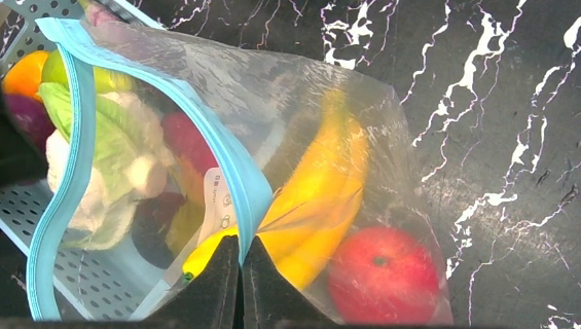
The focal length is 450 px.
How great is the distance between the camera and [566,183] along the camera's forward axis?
349 millimetres

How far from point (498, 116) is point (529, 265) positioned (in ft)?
0.379

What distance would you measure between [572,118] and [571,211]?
0.228ft

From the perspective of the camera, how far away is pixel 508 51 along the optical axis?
372mm

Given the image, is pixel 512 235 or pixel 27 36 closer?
pixel 512 235

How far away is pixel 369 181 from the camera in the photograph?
0.240 m

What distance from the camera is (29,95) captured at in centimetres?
39.0

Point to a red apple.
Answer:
(382, 273)

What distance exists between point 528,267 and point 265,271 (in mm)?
302

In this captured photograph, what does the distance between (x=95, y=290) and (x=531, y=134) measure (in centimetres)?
32.8

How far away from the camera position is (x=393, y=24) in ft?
1.291

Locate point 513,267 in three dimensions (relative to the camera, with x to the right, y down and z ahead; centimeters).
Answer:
(16.6, 7.8, 34.6)

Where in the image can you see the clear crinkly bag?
(303, 131)

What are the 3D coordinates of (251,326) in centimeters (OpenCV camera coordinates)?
(-0.7, 2.9, 7.7)

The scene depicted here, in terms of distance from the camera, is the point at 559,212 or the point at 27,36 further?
the point at 27,36

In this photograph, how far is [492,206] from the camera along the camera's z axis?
35.5cm

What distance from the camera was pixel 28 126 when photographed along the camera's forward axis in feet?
1.228

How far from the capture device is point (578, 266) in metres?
0.338

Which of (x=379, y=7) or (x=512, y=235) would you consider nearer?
(x=512, y=235)
